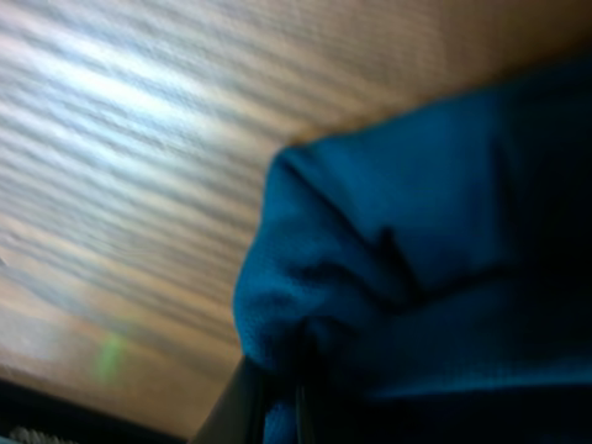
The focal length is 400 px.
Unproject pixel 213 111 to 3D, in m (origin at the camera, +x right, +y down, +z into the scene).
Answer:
(-0.020, -0.027, 0.096)

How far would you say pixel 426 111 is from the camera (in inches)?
3.42

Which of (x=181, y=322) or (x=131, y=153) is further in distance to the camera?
(x=181, y=322)

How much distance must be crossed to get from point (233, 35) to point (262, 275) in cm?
5.5

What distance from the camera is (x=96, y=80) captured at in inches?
3.77

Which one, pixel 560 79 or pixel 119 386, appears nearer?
pixel 560 79

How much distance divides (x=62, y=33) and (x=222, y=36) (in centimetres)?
3.9

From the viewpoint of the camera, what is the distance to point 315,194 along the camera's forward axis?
99 millimetres

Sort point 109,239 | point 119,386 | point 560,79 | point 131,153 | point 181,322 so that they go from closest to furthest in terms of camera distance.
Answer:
1. point 560,79
2. point 131,153
3. point 109,239
4. point 181,322
5. point 119,386

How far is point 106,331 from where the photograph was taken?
16.9cm

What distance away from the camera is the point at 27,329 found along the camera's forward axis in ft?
0.591

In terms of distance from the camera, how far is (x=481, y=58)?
0.080 m

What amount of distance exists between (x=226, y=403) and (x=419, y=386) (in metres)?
0.053

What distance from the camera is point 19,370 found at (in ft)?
0.688

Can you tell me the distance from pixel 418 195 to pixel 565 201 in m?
0.033

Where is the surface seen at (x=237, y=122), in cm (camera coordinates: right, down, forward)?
(-1.4, -2.4, 9.7)

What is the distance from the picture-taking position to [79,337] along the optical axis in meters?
0.176

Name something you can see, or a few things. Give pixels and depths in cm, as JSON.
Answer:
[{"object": "wood-grained worktop", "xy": [75, 160], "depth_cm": 11.3}, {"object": "deep-blue garment", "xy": [470, 258], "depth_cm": 10.3}]
